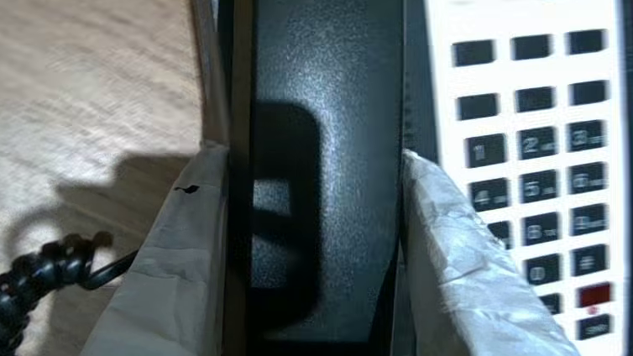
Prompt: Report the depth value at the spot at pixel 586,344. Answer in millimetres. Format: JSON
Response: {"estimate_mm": 210}

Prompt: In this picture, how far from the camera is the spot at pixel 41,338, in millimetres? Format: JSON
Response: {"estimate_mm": 188}

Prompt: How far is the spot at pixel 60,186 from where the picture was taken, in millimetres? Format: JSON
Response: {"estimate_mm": 194}

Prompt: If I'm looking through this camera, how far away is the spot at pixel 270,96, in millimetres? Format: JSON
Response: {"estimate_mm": 91}

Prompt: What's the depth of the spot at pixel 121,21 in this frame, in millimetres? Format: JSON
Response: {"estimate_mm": 202}

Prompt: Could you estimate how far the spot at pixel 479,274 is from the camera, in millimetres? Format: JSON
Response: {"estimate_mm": 77}

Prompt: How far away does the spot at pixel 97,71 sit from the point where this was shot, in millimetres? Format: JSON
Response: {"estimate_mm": 201}

